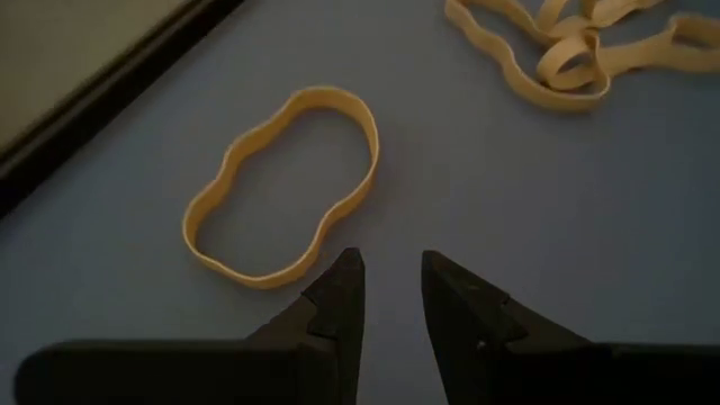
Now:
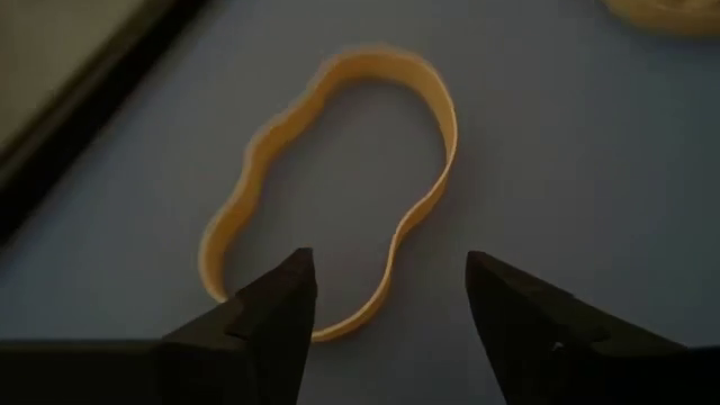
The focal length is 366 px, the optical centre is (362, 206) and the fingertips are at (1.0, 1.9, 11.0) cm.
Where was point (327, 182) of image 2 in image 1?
[283, 179]
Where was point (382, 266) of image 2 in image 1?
[310, 238]
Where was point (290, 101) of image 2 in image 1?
[263, 119]
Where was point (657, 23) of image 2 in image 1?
[532, 96]
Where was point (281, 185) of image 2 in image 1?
[248, 179]
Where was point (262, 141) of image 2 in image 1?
[237, 146]
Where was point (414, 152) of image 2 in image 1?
[349, 161]
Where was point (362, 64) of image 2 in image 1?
[320, 97]
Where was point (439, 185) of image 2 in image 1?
[364, 184]
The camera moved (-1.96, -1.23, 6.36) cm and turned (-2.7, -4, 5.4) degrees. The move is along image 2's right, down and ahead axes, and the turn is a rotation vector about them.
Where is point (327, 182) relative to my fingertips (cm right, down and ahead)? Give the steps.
Match in image 1: (283, 179)
Lens distortion: small
With the camera's turn undone = (283, 179) rotated by (2.7, 4, -5.4) degrees = (306, 168)
Parallax in x = 306 − 327 = -21 px
Pixels from centre = 306 − 362 = -56 px
Depth = (focal length × move right − pixels from centre × move ahead) / parallax = (366 × (-1.96) − (-56) × 6.36) / (-21) = (-717.36 − (-356.16)) / (-21) = -361.2 / (-21) = 17.2 cm
Right of the camera = (x − centre x) × depth / focal length = (327 − 362) × 17.2 / 366 = -1.6 cm
Down from the camera = (y − centre y) × depth / focal length = (182 − 206) × 17.2 / 366 = -1.1 cm
Offset = (right, down, depth) − fingertips = (-1.6, -1.1, 17.2) − (1.0, 1.9, 11.0) = (-2.6, -3.0, 6.2) cm
Between the fingers? no
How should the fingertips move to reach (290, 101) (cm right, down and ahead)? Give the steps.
Match in image 1: (263, 119)
Lens distortion: small
With the camera's turn undone = (263, 119) rotated by (2.7, 4, -5.4) degrees = (280, 111)
Parallax in x = 280 − 290 = -10 px
Pixels from centre = 280 − 362 = -82 px
Depth = (focal length × move right − pixels from centre × move ahead) / parallax = (366 × (-1.96) − (-82) × 6.36) / (-10) = (-717.36 − (-521.52)) / (-10) = -195.84 / (-10) = 19.6 cm
Right of the camera = (x − centre x) × depth / focal length = (290 − 362) × 19.6 / 366 = -3.9 cm
Down from the camera = (y − centre y) × depth / focal length = (101 − 206) × 19.6 / 366 = -5.6 cm
Offset = (right, down, depth) − fingertips = (-3.9, -5.6, 19.6) − (1.0, 1.9, 11.0) = (-4.9, -7.5, 8.6) cm
Between the fingers? no
